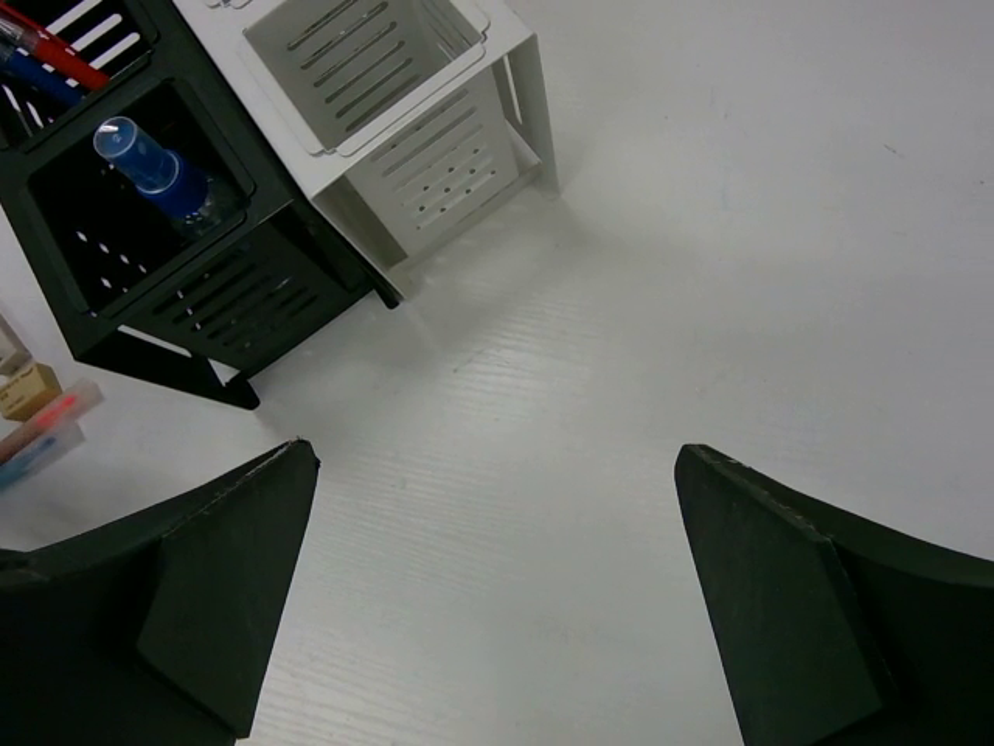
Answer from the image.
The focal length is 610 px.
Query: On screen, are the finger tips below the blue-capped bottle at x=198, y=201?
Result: Yes.
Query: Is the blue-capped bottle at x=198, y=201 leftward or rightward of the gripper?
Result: left
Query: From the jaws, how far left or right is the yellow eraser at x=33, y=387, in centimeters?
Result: Probably 28.1 centimeters to the left.
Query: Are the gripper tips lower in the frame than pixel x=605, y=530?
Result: No.
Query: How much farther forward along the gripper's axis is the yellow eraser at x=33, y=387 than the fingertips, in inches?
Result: Roughly 5.9 inches.
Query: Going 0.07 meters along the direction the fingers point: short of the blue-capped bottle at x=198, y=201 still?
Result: yes
